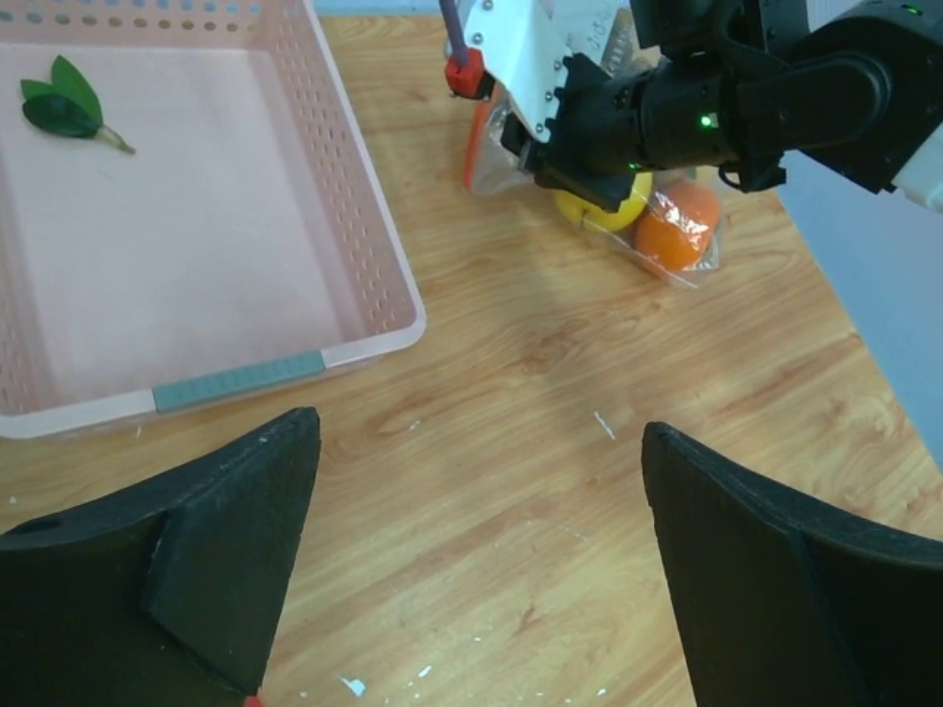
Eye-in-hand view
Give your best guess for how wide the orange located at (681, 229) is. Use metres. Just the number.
0.06
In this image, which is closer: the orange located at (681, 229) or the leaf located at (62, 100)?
leaf
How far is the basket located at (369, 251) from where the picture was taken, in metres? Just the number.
0.37
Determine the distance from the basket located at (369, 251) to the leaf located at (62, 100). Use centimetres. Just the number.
21
